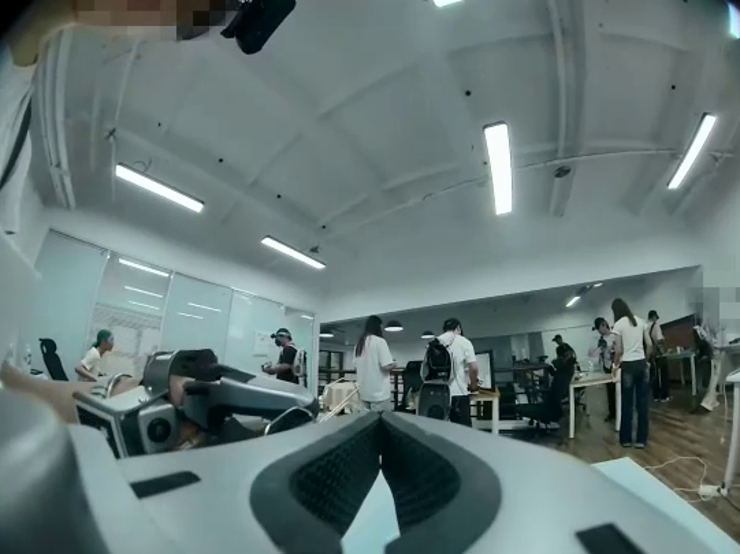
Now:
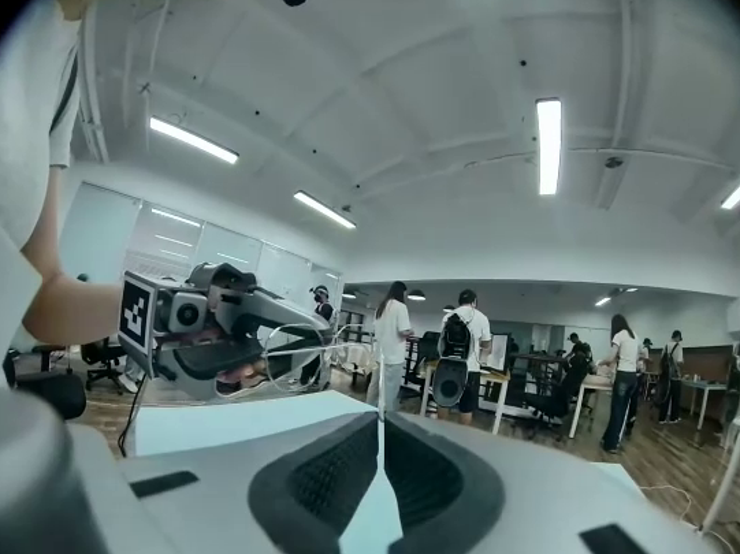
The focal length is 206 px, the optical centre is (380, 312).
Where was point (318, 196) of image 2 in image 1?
[285, 240]
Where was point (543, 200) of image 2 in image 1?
[500, 219]
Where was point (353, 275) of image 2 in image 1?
[328, 314]
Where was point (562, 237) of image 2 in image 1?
[524, 250]
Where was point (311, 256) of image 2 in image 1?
[283, 299]
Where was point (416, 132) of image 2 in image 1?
[375, 170]
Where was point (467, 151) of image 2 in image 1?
[424, 183]
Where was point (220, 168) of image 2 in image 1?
[187, 217]
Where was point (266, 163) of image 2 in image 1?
[232, 210]
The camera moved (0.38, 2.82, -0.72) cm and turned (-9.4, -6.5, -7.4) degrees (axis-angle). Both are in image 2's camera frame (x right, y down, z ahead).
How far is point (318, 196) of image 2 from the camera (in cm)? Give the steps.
In image 1: (285, 240)
Lens distortion: too large to triangulate
Depth ≈ 405.9 cm
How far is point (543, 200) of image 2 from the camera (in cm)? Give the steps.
In image 1: (500, 219)
Lens distortion: too large to triangulate
Depth ≈ 269.3 cm
